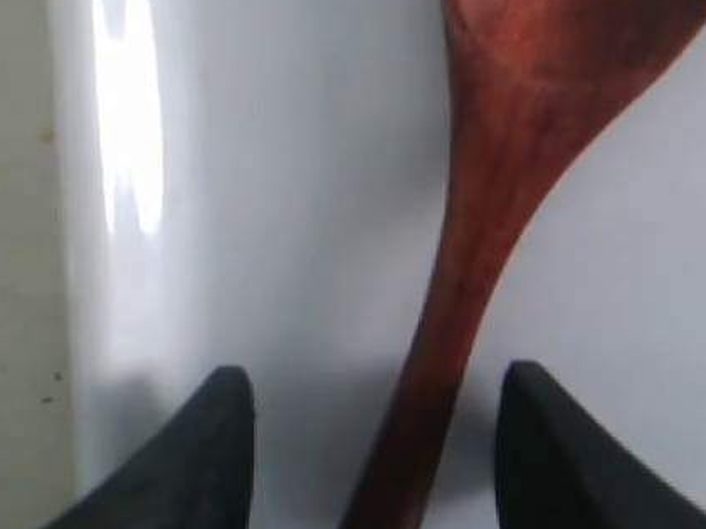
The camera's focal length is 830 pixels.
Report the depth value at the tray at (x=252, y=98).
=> The tray at (x=252, y=98) is at a depth of 131 mm.
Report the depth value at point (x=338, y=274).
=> Point (x=338, y=274) is at a depth of 132 mm.
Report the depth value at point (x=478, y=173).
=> Point (x=478, y=173) is at a depth of 121 mm.
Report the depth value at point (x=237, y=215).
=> Point (x=237, y=215) is at a depth of 133 mm.
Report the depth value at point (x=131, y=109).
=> Point (x=131, y=109) is at a depth of 129 mm.
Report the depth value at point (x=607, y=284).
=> Point (x=607, y=284) is at a depth of 127 mm.
